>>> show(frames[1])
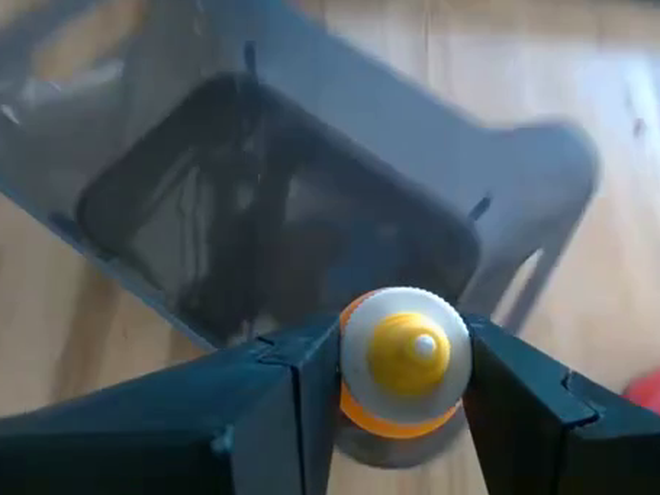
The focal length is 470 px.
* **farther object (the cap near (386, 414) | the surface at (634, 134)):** The surface at (634, 134).
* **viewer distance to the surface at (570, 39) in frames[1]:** 29.8 centimetres.
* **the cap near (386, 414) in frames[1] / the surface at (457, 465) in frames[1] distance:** 13.4 centimetres.
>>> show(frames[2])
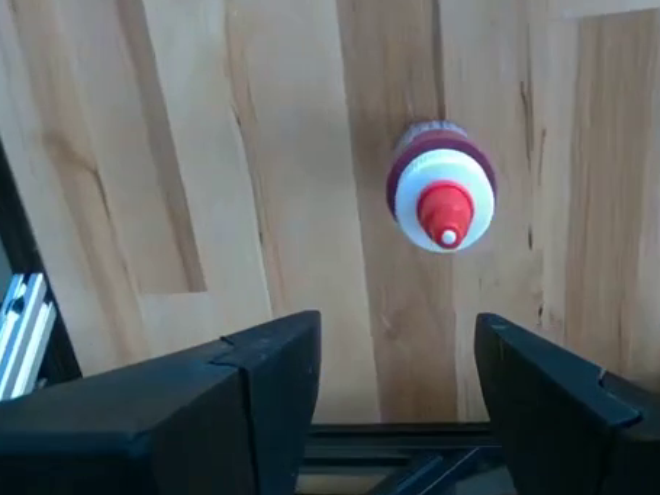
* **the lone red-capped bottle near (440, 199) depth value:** 12.4 centimetres.
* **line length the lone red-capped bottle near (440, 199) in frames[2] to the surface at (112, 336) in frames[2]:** 23.3 centimetres.
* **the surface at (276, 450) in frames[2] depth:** 7.1 centimetres.
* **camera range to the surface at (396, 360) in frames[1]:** 8.4 centimetres.
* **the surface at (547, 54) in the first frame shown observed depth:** 29.1 centimetres.
